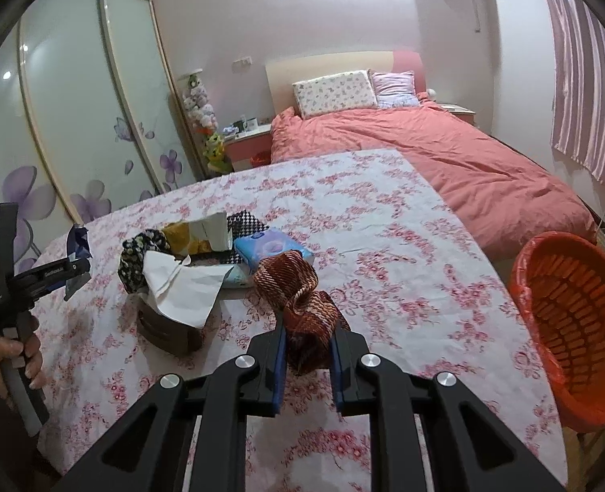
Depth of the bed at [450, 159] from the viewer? 95.9 centimetres.
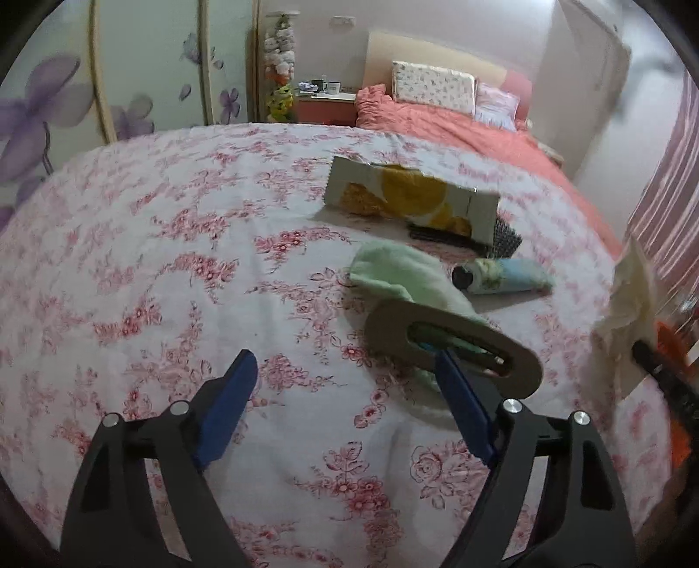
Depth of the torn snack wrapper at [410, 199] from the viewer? 20.5 centimetres.
